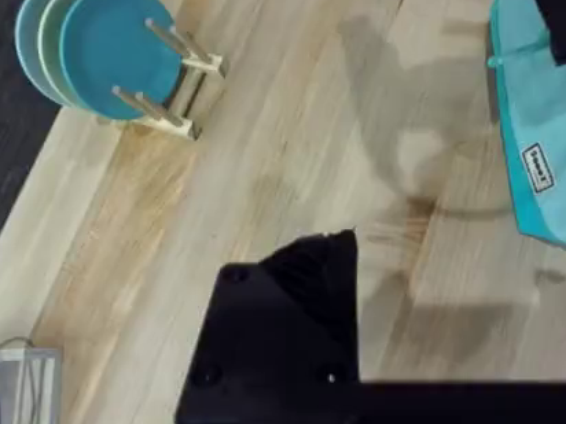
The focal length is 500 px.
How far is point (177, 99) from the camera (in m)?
0.487
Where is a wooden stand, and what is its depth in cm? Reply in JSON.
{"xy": [199, 59], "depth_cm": 47.1}
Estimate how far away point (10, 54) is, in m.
1.272
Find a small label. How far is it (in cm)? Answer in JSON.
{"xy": [541, 176], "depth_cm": 34.9}
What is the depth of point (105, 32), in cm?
41.1
